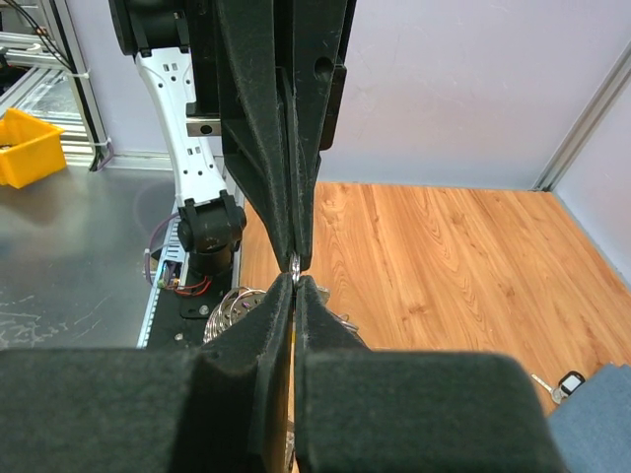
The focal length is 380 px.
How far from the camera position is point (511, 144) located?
866 mm

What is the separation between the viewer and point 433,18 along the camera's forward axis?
0.668 metres

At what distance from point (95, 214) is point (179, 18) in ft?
1.262

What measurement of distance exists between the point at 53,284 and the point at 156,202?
22.2 centimetres

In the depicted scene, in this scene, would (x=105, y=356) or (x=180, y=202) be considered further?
(x=180, y=202)

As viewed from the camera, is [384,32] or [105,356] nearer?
[105,356]

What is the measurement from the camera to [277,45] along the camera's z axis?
0.486 ft

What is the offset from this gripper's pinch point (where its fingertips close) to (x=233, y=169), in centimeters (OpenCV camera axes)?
(-3.4, -5.2, 4.6)

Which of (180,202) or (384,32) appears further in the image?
(384,32)

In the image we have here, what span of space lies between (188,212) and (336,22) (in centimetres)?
39.1

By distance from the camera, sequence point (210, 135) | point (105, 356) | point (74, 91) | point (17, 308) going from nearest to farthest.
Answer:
point (105, 356) < point (210, 135) < point (17, 308) < point (74, 91)

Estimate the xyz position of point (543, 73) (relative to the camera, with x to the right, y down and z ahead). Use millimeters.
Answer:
(458, -319, 752)

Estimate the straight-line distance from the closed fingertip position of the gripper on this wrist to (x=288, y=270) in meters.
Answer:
0.008

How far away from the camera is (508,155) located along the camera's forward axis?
886 millimetres

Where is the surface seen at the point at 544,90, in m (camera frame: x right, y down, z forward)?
(0.476, -0.295, 0.778)

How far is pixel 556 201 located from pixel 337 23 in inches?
36.16

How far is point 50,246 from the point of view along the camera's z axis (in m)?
0.614

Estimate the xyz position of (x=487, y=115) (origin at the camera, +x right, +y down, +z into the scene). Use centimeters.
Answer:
(37.2, -25.2, 81.1)

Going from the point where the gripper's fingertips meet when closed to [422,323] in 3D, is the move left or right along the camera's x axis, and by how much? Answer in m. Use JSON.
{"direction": "right", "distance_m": 0.178}

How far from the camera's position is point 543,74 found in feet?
2.474

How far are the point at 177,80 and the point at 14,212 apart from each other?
423 millimetres

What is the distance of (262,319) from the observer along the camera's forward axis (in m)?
0.097

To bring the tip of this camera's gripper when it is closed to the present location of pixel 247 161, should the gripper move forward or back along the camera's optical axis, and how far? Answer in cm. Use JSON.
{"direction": "forward", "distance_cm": 4.4}

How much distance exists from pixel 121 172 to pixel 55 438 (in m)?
0.833

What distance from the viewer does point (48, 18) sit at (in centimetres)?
60.5

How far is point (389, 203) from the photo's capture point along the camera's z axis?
2.627 ft

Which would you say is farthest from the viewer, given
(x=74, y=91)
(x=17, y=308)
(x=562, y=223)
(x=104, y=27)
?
(x=562, y=223)
